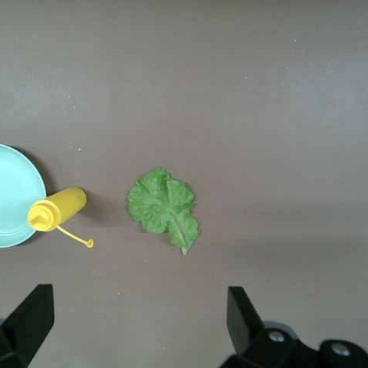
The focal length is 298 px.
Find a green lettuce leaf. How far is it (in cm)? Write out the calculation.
Pixel: (162, 203)
Endpoints: (134, 186), (198, 228)
Size in the image = sqrt((198 - 134)^2 + (228 - 186)^2) = 77 px
Physical size: about 14.4 cm
Depth = focal length * physical size / size in the image = 298 * 14.4 / 77 = 55.7 cm
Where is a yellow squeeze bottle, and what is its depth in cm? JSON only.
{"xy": [57, 208], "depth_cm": 41.8}
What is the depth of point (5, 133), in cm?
55.2
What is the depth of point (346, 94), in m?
0.519
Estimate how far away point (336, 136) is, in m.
0.530
